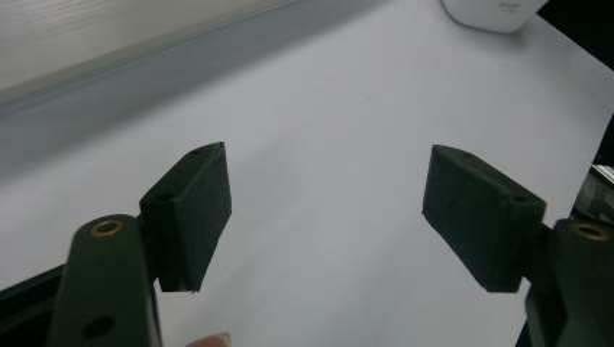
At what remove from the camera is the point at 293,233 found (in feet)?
0.636

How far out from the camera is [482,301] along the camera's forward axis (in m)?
0.210

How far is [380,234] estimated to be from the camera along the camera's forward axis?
0.692 ft

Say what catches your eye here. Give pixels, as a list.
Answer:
- white container (491, 12)

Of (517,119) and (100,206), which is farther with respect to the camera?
(517,119)

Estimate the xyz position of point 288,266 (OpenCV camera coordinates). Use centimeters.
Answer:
(-1.1, 5.4, 18.4)

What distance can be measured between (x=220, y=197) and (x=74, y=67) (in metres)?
0.160

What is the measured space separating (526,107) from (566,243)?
32.8 cm

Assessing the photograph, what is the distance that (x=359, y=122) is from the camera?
25.2 cm

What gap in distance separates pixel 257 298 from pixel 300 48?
0.669ft

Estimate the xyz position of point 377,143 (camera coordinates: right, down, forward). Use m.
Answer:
(0.055, -0.024, 0.247)

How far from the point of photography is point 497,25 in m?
0.370

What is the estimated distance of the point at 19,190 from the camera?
0.162 meters

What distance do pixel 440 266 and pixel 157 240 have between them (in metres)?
0.193

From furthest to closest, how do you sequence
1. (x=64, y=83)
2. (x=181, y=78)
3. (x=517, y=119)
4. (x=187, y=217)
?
1. (x=517, y=119)
2. (x=181, y=78)
3. (x=64, y=83)
4. (x=187, y=217)

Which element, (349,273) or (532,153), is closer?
(349,273)

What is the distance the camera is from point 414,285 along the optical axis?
0.660ft

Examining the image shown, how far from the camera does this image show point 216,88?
0.227 meters
